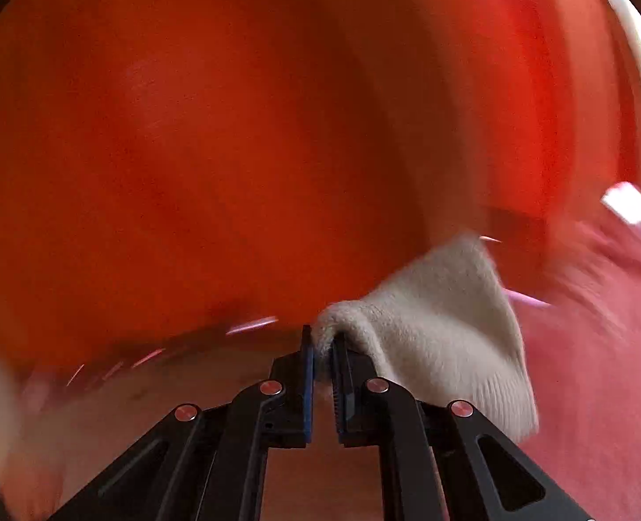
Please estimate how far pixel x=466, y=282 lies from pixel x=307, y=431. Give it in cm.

~12.7 cm

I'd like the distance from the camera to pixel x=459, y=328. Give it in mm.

Roughly 136 mm.

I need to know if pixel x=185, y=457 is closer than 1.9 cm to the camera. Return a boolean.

false

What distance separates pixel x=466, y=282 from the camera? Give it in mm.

It's about 145 mm away.

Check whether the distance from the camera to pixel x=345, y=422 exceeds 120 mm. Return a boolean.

false

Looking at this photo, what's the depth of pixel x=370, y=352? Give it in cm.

Approximately 10.2 cm.

